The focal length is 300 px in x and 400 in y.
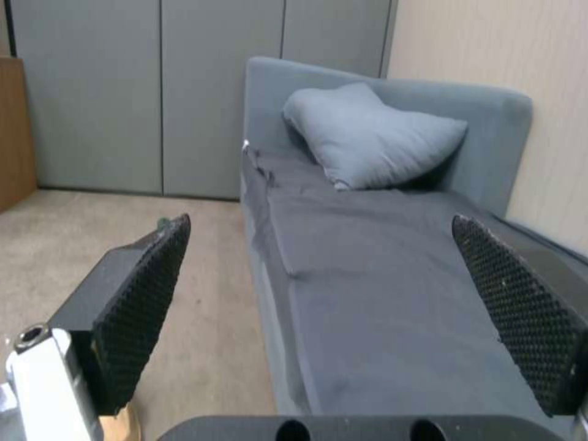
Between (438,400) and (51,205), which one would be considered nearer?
(438,400)

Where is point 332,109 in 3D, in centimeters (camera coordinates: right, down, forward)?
(13.3, -28.9, 105.1)

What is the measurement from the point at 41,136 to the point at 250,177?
1.049m

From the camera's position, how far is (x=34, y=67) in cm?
124.7

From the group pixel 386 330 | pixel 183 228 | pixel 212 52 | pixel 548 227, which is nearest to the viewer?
pixel 183 228

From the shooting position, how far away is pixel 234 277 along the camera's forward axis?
1038 millimetres

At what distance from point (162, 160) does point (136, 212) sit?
24.4 centimetres

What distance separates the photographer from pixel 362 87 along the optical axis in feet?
4.456

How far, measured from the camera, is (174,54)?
1.351 metres

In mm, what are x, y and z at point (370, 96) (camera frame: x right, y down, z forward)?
(319, -393, 1277)

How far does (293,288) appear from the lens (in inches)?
16.34

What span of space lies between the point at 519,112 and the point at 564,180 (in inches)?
7.13

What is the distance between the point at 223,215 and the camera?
1.438 meters

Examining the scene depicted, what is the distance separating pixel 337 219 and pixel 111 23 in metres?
1.223

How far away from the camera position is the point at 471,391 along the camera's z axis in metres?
0.319

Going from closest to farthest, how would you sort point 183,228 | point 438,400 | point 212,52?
point 183,228 < point 438,400 < point 212,52

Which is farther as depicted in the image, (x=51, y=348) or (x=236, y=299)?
(x=236, y=299)

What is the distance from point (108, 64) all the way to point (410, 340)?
4.805ft

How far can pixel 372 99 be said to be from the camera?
1244mm

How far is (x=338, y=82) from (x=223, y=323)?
0.994 m

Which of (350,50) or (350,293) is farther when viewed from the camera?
(350,50)

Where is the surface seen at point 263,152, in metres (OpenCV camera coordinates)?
(-0.111, -0.184, 1.089)

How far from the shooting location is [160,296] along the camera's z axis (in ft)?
0.330
